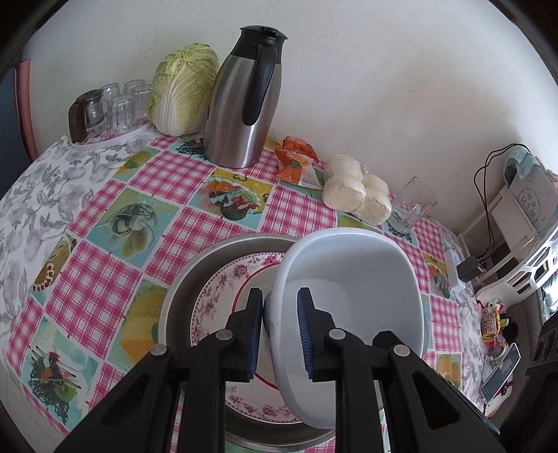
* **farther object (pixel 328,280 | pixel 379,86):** Pixel 379,86.
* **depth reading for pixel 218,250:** 22.5 cm.
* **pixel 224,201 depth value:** 33.7 cm.
